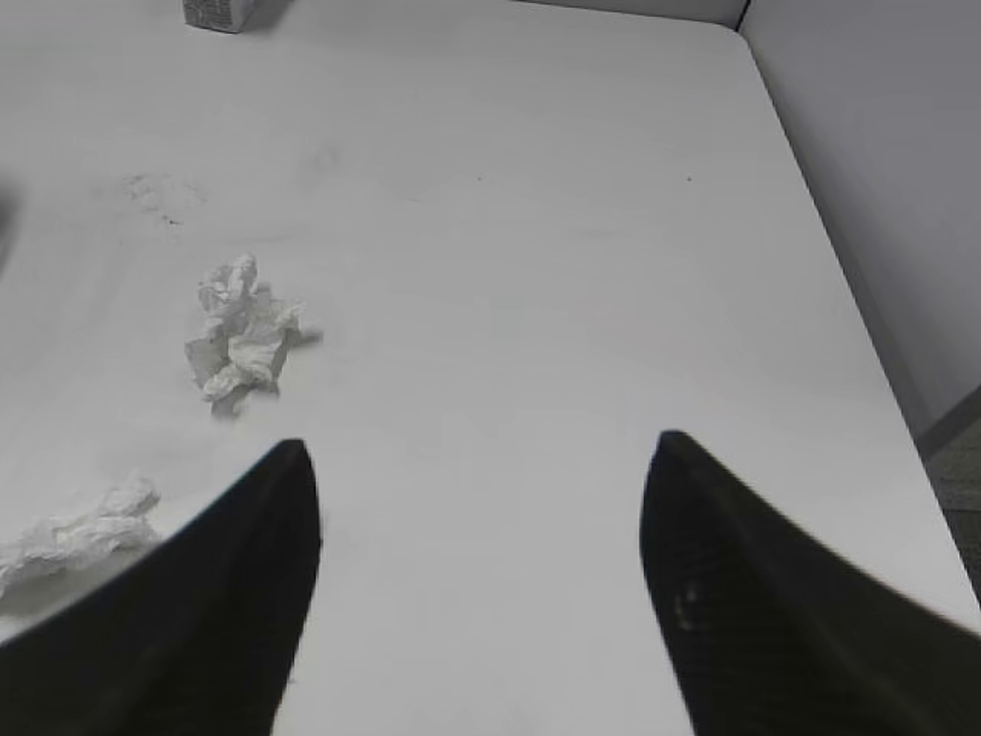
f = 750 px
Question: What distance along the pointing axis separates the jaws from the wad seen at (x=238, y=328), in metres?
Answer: Approx. 0.238 metres.

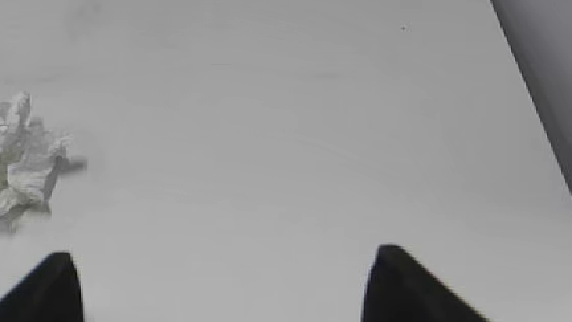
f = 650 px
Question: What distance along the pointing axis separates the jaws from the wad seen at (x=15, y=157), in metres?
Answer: Approx. 0.243 metres.

